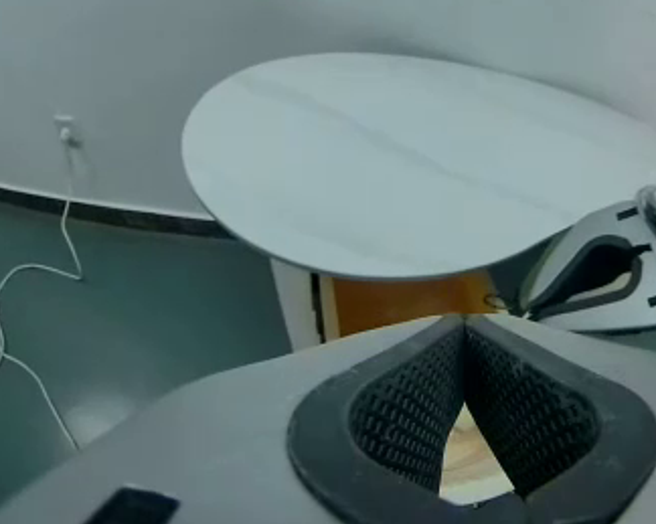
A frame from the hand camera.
Measured from the camera, the spot at x=322, y=75 is 48.3 centimetres away.
In this image, the depth of the spot at x=511, y=156 is roughly 36.0 centimetres.
Along the depth axis, the spot at x=195, y=359 lies beyond the spot at x=578, y=164 by 68.1 centimetres.
From the lens, the spot at x=387, y=355 is about 8.5 centimetres away.
